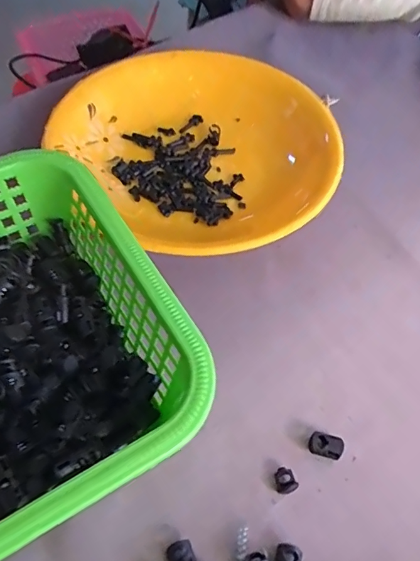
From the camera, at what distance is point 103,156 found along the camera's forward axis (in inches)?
16.04

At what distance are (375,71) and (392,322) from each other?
0.34 metres

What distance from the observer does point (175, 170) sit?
0.40 metres

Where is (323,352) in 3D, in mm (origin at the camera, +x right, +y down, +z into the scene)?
(83, 52, 338)

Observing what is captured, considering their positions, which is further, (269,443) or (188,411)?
(269,443)

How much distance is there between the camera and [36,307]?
28.0cm

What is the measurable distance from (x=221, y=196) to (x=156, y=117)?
118 mm

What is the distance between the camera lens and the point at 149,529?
0.866ft

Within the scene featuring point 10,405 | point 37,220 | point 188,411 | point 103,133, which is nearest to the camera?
point 188,411

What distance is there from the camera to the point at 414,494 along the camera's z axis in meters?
0.28

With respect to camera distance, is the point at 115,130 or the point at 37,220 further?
the point at 115,130

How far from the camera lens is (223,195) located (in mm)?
397

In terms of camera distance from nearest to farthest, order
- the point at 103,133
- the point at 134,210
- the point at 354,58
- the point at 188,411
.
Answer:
1. the point at 188,411
2. the point at 134,210
3. the point at 103,133
4. the point at 354,58

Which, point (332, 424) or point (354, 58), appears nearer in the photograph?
point (332, 424)

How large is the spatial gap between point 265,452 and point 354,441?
5.8cm

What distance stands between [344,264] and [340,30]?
335 millimetres

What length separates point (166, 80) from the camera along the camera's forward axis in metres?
0.45

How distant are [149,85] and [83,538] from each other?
0.38 m

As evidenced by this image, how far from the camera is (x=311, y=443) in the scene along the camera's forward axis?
0.29 m

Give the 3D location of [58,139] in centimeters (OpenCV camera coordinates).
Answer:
(-12.6, -11.7, 38.5)

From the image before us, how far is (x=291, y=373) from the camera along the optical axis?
325mm

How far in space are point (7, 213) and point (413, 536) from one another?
1.070 ft

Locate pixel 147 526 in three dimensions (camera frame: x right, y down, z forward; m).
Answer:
(-0.036, 0.139, 0.265)
